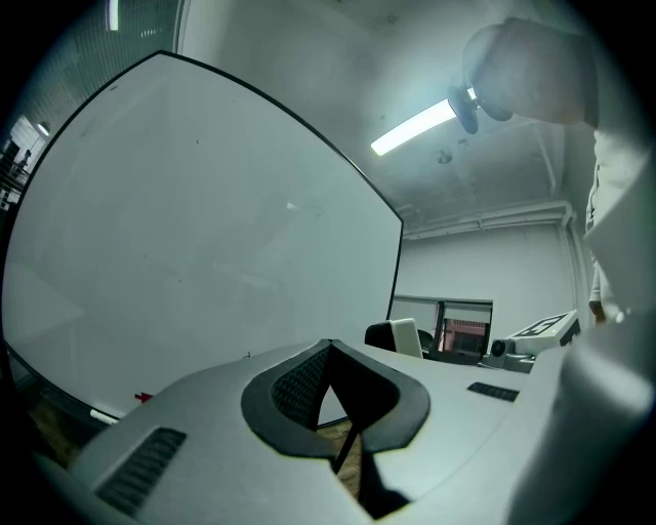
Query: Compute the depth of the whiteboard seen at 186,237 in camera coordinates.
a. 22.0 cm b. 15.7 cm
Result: a
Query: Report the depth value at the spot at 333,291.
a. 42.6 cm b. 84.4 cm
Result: a
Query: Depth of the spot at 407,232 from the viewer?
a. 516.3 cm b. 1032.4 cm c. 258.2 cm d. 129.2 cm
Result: c
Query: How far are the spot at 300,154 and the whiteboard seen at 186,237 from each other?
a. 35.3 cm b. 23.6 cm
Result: a
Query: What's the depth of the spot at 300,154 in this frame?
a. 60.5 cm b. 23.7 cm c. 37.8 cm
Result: c
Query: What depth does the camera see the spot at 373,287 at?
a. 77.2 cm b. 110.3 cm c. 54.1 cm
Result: c
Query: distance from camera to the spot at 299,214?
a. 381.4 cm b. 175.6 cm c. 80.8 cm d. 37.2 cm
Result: d
